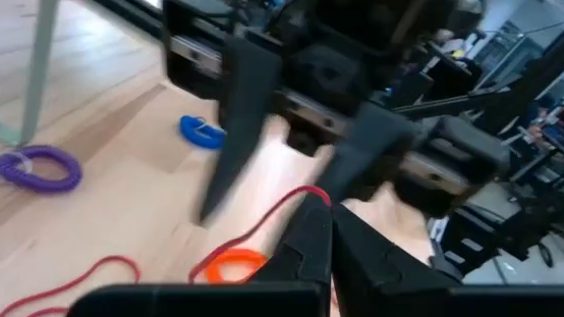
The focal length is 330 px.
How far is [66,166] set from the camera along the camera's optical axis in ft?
0.94

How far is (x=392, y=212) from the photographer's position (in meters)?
0.52

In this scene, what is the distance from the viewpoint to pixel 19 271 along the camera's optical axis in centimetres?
21.4

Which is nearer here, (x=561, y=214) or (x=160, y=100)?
(x=160, y=100)

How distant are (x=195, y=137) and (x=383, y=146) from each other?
294mm

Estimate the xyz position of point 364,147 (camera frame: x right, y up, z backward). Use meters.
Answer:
(0.036, 0.005, -0.142)

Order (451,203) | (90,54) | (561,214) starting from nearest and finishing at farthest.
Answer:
(451,203), (90,54), (561,214)

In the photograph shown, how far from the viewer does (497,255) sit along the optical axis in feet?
2.12

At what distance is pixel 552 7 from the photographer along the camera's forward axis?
3600 mm

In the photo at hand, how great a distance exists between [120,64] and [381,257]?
1.530ft

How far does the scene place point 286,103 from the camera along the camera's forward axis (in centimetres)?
17.4

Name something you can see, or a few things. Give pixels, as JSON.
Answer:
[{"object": "red rubber band", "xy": [261, 224]}]

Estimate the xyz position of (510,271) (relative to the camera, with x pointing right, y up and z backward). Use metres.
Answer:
(1.866, -0.922, -2.550)

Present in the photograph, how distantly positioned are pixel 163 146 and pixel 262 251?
159 millimetres

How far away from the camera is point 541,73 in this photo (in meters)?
0.48

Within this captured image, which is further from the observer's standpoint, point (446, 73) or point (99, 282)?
point (446, 73)

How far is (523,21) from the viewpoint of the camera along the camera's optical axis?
3.71 meters

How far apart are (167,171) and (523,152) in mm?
4720
